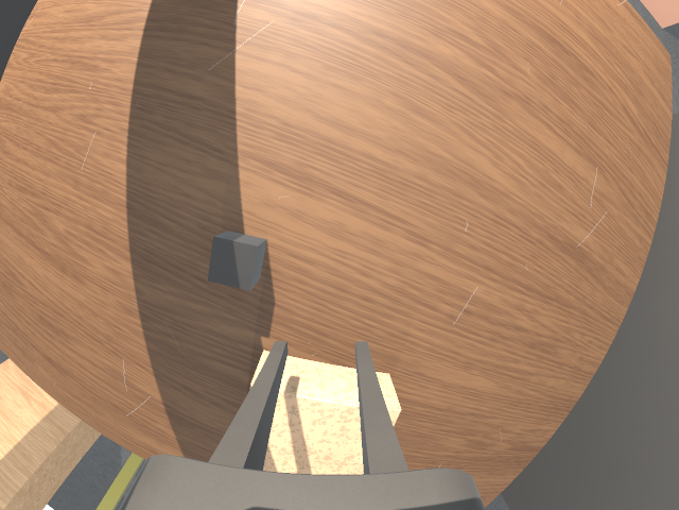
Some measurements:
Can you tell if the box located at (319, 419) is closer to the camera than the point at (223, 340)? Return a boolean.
true
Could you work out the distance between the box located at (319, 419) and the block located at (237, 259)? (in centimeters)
about 10.8 cm
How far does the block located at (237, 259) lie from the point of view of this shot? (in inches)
about 6.3 in
